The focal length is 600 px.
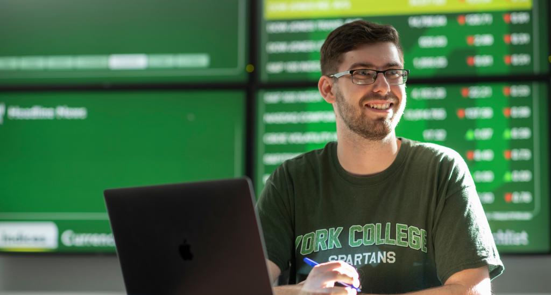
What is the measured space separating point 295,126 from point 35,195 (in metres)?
1.16

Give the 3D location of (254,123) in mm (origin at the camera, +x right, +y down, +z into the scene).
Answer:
(-89, -104, 2549)

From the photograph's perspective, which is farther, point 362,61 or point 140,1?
point 140,1

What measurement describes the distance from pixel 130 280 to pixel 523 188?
5.75 feet

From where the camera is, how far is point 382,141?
1.56 m

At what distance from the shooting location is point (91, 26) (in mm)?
2664

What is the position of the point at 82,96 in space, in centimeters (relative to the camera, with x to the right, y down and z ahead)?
(-85, -22, 262)

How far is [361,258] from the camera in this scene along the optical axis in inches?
57.8

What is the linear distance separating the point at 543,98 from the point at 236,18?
132 cm

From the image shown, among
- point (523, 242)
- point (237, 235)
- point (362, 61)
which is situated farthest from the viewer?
point (523, 242)

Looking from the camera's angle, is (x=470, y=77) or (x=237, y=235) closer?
(x=237, y=235)

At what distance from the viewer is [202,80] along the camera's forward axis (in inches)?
102

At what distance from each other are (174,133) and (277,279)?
47.8 inches

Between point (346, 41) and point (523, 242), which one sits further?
point (523, 242)

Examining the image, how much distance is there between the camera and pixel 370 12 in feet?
8.32

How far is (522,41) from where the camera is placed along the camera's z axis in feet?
8.00

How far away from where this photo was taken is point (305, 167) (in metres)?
1.64

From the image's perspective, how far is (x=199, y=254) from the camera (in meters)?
1.06

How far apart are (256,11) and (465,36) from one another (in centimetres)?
89

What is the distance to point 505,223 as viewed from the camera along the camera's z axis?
2.38 meters

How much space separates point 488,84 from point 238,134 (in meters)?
1.06

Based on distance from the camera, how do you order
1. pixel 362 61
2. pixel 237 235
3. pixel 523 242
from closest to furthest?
pixel 237 235 < pixel 362 61 < pixel 523 242

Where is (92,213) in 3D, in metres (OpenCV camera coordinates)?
(-0.78, 0.28, 2.55)
